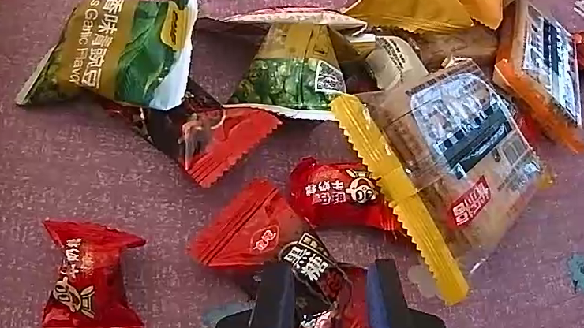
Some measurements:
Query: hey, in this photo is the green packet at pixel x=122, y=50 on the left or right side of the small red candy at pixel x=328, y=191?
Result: left
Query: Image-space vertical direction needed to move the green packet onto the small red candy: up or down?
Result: down
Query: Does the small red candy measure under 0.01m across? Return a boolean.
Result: false
